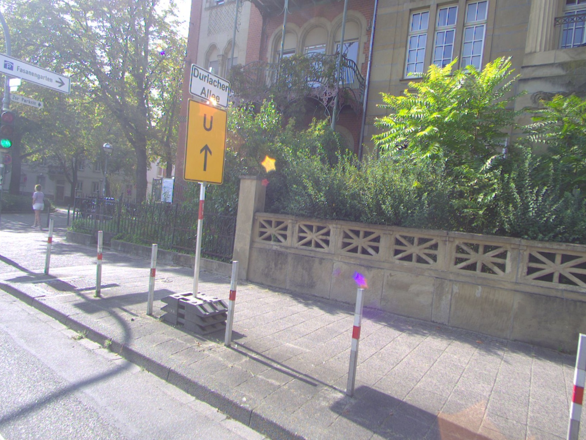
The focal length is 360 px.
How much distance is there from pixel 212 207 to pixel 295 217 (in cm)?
258

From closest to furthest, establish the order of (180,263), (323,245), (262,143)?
(323,245) → (262,143) → (180,263)

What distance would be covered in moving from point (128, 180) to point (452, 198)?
5065 cm

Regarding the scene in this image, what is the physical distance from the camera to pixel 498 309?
500 centimetres

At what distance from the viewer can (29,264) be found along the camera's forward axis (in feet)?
24.5

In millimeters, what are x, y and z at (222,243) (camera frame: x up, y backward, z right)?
(-528, -8328, -1626)

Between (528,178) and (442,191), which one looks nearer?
(528,178)

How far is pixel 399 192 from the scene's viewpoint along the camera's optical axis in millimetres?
6110

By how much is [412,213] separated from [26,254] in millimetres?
8515

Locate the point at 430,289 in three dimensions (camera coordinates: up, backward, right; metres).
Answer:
(-1.03, -5.50, 2.12)

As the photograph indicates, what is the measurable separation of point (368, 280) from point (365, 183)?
1659 millimetres

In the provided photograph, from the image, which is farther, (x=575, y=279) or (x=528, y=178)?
(x=528, y=178)

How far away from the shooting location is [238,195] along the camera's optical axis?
316 inches

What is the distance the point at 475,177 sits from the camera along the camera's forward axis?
18.6 ft

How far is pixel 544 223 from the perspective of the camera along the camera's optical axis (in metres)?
4.91

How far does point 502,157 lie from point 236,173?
4965mm

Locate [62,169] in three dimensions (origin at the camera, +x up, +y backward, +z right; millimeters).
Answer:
(7017, -52912, -33291)

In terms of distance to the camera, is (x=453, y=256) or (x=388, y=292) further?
(x=388, y=292)

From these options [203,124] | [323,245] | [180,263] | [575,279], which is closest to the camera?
[203,124]

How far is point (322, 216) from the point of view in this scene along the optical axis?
651 centimetres

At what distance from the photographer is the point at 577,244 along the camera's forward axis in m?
4.68

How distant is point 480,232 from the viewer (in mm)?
5680

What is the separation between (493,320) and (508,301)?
1.07 ft
